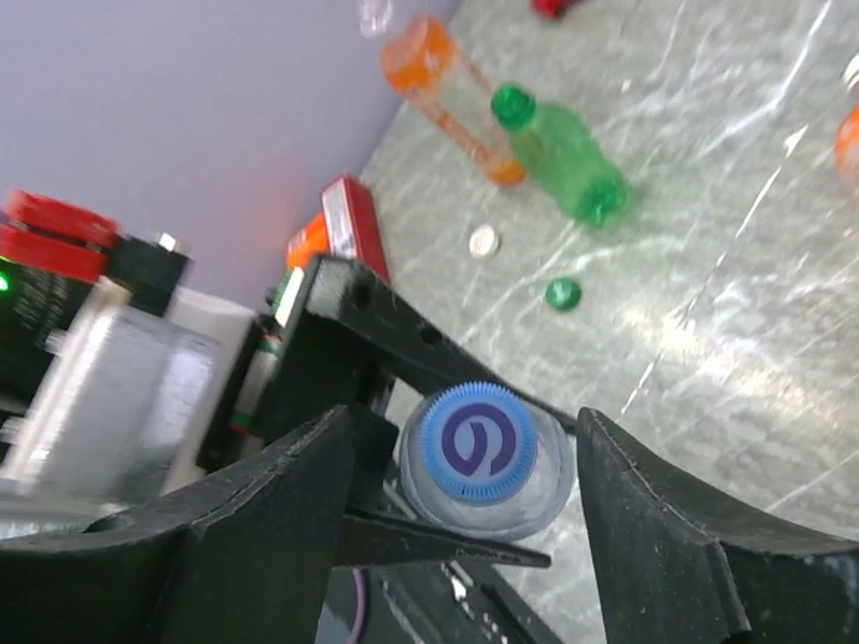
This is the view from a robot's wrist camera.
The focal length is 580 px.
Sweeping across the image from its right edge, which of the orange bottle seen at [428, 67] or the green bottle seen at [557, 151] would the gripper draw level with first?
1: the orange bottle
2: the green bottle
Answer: 2: the green bottle
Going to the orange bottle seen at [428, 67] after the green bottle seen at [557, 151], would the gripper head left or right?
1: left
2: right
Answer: 1: left
